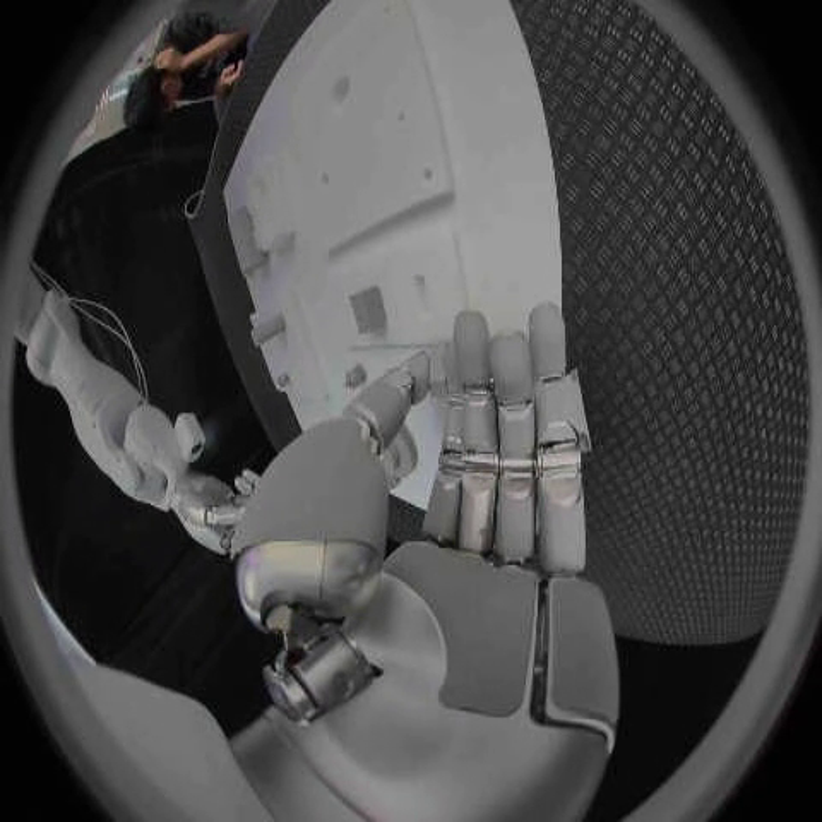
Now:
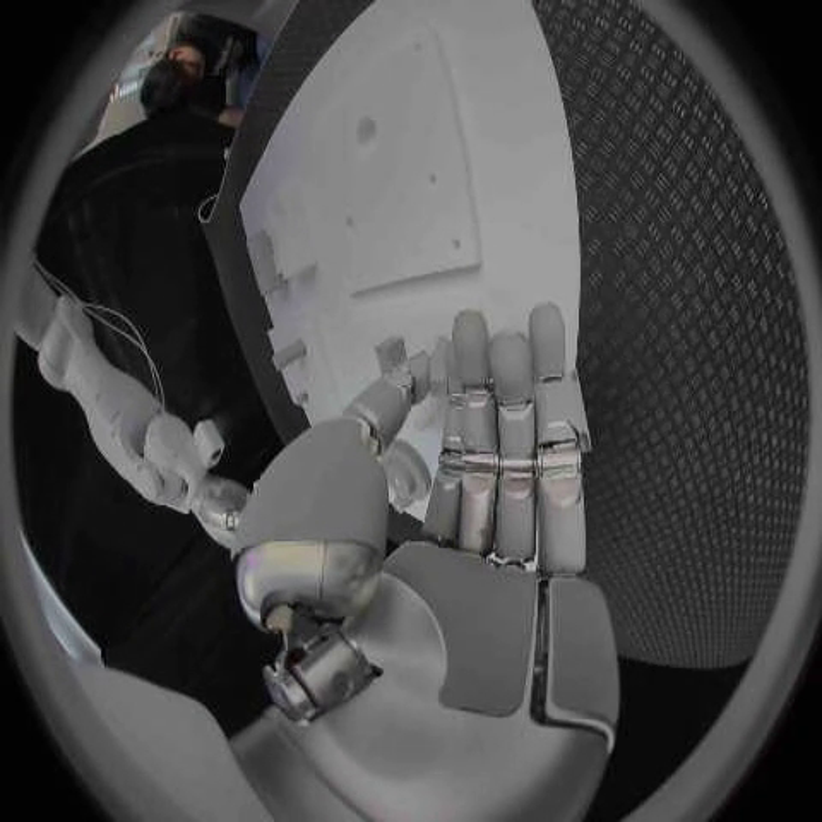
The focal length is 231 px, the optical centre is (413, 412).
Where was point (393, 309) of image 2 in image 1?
[369, 261]
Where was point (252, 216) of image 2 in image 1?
[235, 197]
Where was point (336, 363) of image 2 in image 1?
[316, 335]
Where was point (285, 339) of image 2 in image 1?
[265, 316]
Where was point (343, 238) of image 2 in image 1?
[320, 199]
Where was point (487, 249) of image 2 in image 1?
[461, 181]
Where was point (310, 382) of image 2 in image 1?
[291, 360]
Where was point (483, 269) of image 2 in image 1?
[458, 202]
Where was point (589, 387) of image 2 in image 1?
[581, 319]
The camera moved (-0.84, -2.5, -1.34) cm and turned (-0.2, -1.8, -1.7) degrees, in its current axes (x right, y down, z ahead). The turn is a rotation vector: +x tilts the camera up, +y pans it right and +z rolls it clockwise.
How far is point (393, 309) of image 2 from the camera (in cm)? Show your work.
Same point in image 1: (369, 261)
Lens distortion: too large to triangulate
Depth by eye ≈ 15.8 cm
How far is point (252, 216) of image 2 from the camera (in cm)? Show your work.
Same point in image 1: (235, 197)
Lens distortion: too large to triangulate
Depth by eye ≈ 22.2 cm
